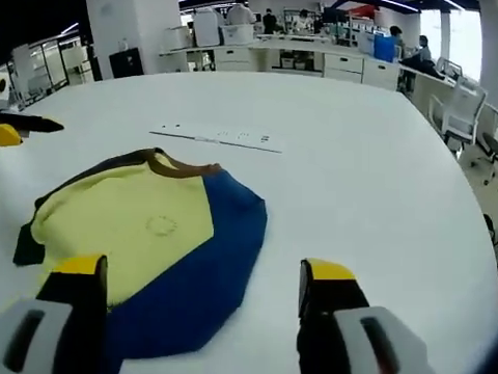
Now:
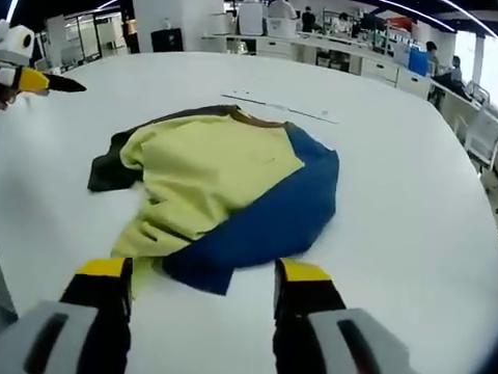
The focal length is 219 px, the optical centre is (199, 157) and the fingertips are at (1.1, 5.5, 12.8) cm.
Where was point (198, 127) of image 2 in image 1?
[111, 184]
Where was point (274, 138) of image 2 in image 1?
[188, 192]
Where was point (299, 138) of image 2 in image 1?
[219, 188]
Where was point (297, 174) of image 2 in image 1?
[203, 247]
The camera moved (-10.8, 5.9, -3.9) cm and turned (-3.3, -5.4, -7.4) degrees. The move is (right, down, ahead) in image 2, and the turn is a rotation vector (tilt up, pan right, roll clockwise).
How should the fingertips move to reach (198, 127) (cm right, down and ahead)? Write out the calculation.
Same point in image 1: (111, 184)
Lens distortion: too large to triangulate
Depth by eye ≈ 34.4 cm
Right of the camera = (x - centre x) · depth / focal length = (198 - 199) · 34.4 / 219 = -0.2 cm
Down from the camera = (y - centre y) · depth / focal length = (127 - 157) · 34.4 / 219 = -4.7 cm
From the fingertips = (right, down, depth) - fingertips = (-0.2, -4.7, 34.4) - (1.1, 5.5, 12.8) = (-1.3, -10.2, 21.6) cm
Between the fingers? no
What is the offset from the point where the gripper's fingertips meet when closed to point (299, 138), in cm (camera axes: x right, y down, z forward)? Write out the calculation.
Same point in image 1: (219, 188)
Lens distortion: too large to triangulate
Depth by eye ≈ 31.9 cm
Right of the camera ≈ 15.8 cm
Down from the camera ≈ -2.9 cm
From the fingertips = (right, down, depth) - fingertips = (15.8, -2.9, 31.9) - (1.1, 5.5, 12.8) = (14.7, -8.4, 19.1) cm
Between the fingers? no
